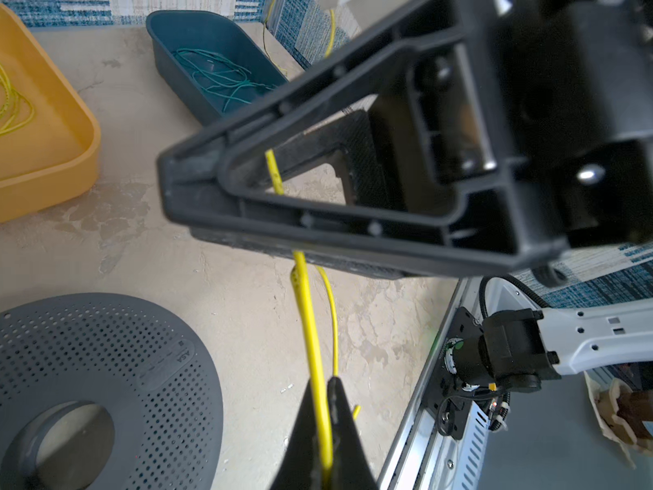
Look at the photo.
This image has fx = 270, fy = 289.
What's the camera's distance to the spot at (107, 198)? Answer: About 0.324 m
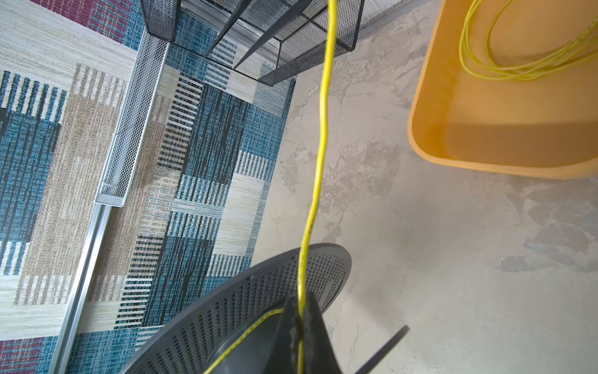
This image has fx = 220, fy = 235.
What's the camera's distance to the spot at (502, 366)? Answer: About 0.205 m
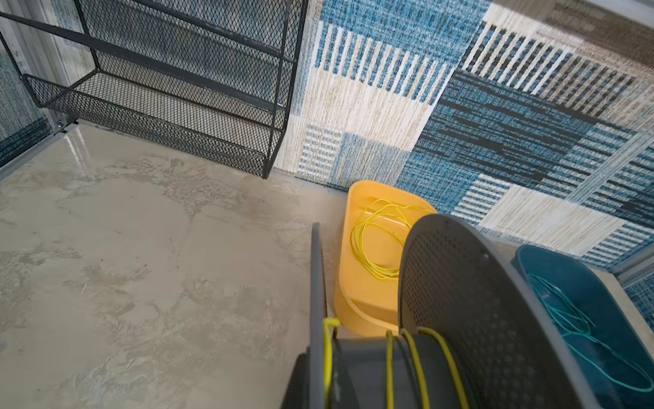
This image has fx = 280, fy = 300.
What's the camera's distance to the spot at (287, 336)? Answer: About 0.347 m
